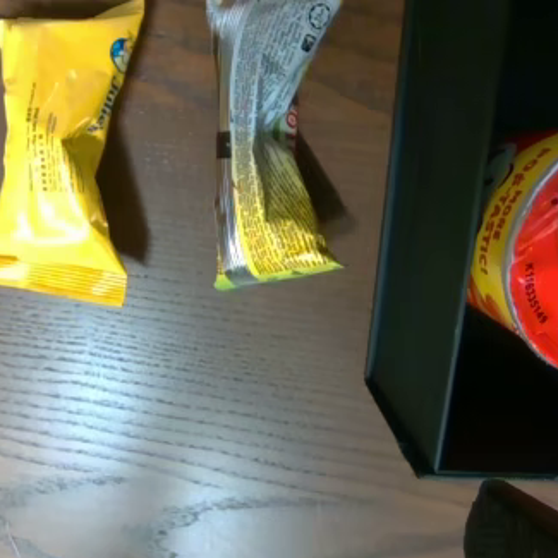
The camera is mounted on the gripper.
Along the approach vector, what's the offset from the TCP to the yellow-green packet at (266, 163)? about 14.1 cm
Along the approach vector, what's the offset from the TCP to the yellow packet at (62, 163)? about 13.4 cm
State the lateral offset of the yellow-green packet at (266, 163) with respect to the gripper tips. right 2.3 cm
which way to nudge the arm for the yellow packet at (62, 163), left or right left
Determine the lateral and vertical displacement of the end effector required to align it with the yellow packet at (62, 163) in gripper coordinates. left 5.2 cm, up 3.1 cm
